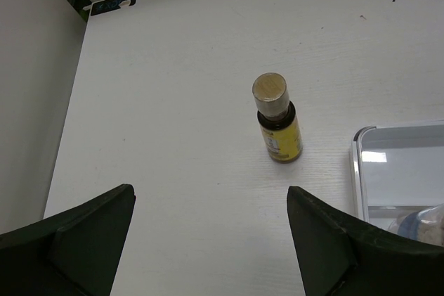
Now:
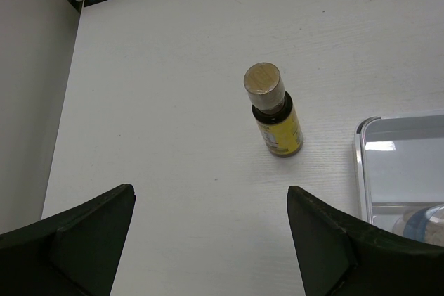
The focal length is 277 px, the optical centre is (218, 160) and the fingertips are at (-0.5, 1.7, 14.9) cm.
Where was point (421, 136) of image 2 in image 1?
[413, 144]
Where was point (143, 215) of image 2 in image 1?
[145, 217]
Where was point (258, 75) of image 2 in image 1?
[266, 84]
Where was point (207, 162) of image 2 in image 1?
[210, 167]
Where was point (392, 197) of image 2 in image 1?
[387, 201]
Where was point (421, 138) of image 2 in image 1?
[414, 146]
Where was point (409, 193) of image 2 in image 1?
[402, 198]
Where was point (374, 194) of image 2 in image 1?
[370, 198]
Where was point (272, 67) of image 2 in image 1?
[279, 77]
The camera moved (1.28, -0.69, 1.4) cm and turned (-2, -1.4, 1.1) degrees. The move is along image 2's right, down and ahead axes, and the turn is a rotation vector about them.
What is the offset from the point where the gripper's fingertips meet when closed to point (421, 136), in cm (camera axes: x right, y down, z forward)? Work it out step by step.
Match in image 1: (413, 144)
Lens distortion: small
Without the rotation = (413, 144) rotated by (2, 1.4, -1.1) degrees = (423, 130)
Disparity in y = 130 - 136 = -6 px, too small to triangulate
Depth ≈ 28.7 cm
Right of the camera ≈ 21.3 cm
Down from the camera ≈ -2.6 cm
From the fingertips = (right, down, depth) - fingertips = (21.3, -2.6, 28.7) - (-0.5, 1.7, 14.9) = (21.8, -4.3, 13.8) cm
Between the fingers? no
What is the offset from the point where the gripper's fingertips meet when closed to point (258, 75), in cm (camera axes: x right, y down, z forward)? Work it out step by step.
Match in image 1: (266, 84)
Lens distortion: small
Without the rotation = (266, 84) rotated by (2, 1.4, -1.1) degrees = (272, 72)
Disparity in x = 272 - 258 = 14 px
Pixels from centre = 272 - 218 = 54 px
Depth = (focal length * move right - pixels from centre * move ahead) / disparity = (277 * 1.28 - 54 * 1.4) / 14 = (354.56 - 75.6) / 14 = 278.96 / 14 = 19.9 cm
Right of the camera = (x - centre x) * depth / focal length = (258 - 218) * 19.9 / 277 = 2.9 cm
Down from the camera = (y - centre y) * depth / focal length = (75 - 160) * 19.9 / 277 = -6.1 cm
From the fingertips = (right, down, depth) - fingertips = (2.9, -6.1, 19.9) - (-0.5, 1.7, 14.9) = (3.4, -7.8, 5.0) cm
Between the fingers? no
